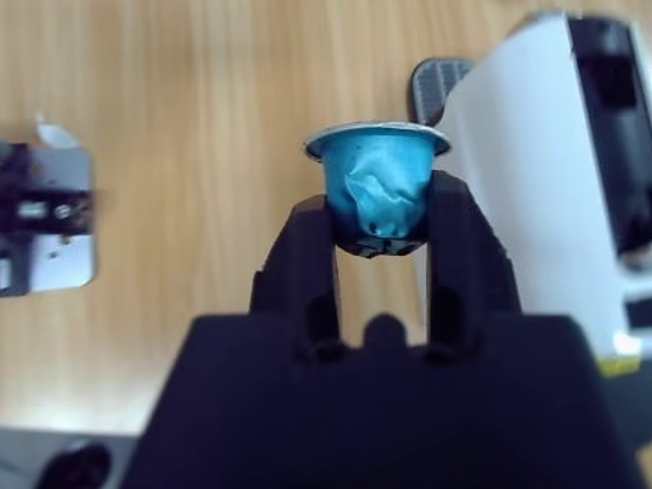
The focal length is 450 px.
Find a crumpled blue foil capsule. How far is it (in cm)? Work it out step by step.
Position in the image: (377, 185)
Edge pixels: (376, 124), (382, 254)
Span in pixels = sqrt((382 - 376)^2 + (254 - 124)^2) = 130 px
Actual span ≈ 3.1 cm
Depth = focal length * actual span / span in pixels = 450 * 3.1 / 130 = 10.7 cm
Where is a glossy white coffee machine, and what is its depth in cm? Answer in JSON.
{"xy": [572, 167], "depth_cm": 25.1}
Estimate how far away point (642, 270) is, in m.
0.241
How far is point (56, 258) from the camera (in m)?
0.342
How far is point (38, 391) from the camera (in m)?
0.330
